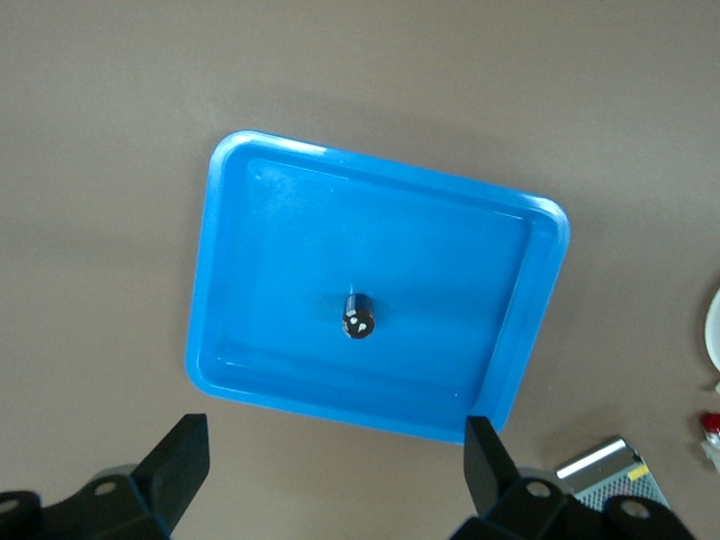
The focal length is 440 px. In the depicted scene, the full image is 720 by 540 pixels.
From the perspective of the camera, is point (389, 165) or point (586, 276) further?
point (586, 276)

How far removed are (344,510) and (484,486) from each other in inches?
17.59

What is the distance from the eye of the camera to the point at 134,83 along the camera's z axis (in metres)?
0.389

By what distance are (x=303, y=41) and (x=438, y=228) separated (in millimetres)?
210

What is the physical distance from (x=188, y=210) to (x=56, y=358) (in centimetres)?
21.9

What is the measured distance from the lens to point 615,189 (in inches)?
16.59

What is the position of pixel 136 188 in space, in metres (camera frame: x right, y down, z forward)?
(-0.216, -0.082, 0.413)

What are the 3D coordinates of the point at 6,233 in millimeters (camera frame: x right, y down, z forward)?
(-349, -40, 422)

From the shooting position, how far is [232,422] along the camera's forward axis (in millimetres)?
480

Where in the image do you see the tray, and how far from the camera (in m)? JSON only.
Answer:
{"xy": [260, 180], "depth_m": 0.412}

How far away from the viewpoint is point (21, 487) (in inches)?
19.55

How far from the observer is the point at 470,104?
39.9 centimetres

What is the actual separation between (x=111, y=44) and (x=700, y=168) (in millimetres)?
557

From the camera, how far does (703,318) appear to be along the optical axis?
458 mm

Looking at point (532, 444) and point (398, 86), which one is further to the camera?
point (532, 444)

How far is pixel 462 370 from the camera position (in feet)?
1.532

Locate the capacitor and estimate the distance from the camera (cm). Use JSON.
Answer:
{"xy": [359, 315], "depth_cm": 39.8}

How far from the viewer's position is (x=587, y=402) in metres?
0.481

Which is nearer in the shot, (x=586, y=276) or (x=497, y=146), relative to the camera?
(x=497, y=146)
